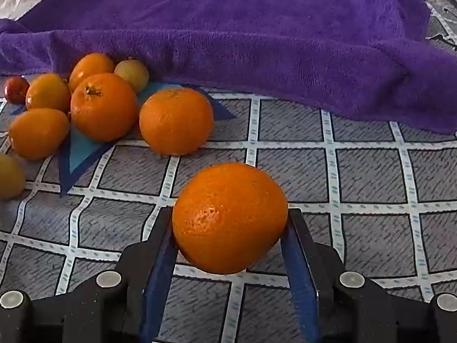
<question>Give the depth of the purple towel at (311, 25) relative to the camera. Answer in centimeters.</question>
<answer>about 25.3 cm</answer>
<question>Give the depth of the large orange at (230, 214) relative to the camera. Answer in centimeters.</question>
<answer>about 9.5 cm</answer>
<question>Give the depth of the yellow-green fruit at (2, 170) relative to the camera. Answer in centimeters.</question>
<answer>about 15.9 cm</answer>
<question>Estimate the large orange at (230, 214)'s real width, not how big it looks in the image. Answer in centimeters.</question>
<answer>about 3.8 cm</answer>
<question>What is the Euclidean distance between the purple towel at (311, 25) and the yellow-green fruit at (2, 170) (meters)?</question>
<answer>about 0.245 m</answer>
